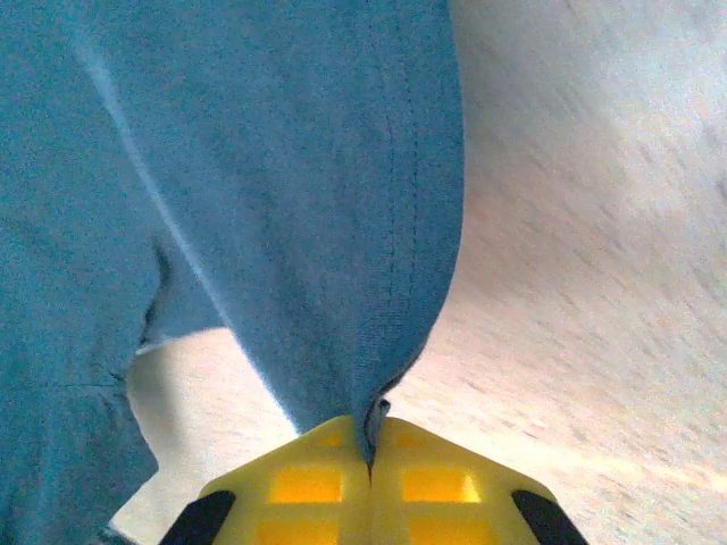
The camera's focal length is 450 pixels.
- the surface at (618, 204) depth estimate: 16 cm
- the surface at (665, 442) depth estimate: 17 cm
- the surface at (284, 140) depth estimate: 21 cm
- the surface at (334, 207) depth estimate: 20 cm
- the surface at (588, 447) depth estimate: 19 cm
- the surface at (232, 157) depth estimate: 21 cm
